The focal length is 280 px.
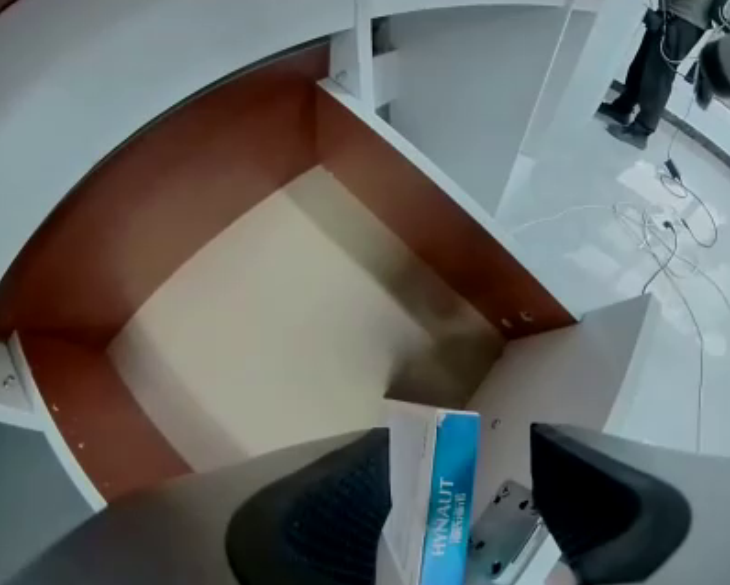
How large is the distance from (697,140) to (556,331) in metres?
2.85

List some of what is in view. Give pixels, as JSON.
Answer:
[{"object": "distant person", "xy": [679, 0]}]

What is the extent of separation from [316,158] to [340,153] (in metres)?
0.05

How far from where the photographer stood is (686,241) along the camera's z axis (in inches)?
27.44

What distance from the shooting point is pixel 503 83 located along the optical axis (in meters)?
0.50

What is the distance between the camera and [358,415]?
0.734ft

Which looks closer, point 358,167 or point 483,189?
point 358,167

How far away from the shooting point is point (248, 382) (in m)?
0.23

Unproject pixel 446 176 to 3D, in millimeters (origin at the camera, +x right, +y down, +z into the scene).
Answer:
(53, -81, 178)

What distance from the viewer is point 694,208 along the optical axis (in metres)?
0.77

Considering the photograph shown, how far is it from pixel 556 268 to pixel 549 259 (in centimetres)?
4.0

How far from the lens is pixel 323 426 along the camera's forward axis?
22.1 centimetres

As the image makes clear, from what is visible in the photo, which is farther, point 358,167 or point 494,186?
point 494,186

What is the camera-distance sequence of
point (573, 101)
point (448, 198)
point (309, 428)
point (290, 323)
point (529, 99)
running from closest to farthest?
point (448, 198) → point (309, 428) → point (290, 323) → point (529, 99) → point (573, 101)

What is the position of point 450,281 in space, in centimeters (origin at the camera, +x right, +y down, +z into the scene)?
(7.8, -1.1, 25.0)

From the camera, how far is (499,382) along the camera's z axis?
20.0 centimetres

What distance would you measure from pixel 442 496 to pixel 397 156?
0.666 feet

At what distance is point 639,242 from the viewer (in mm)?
734
